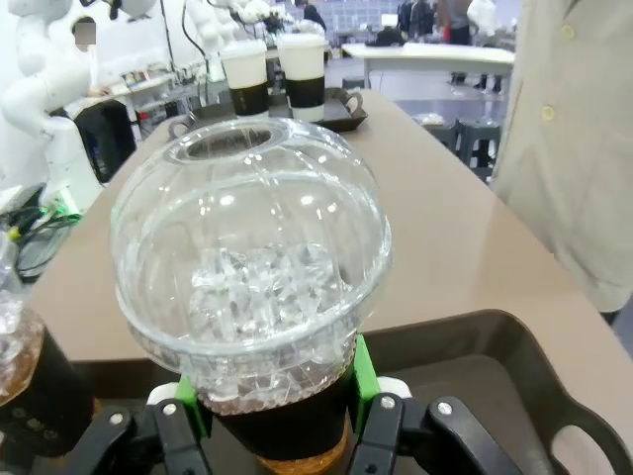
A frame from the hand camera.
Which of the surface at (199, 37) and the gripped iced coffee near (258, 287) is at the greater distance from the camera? surface at (199, 37)
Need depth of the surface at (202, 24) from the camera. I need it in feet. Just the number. 6.5
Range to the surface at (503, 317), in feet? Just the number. 0.7
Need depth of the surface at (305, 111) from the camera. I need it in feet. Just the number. 2.2
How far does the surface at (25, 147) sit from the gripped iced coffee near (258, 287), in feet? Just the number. 11.5
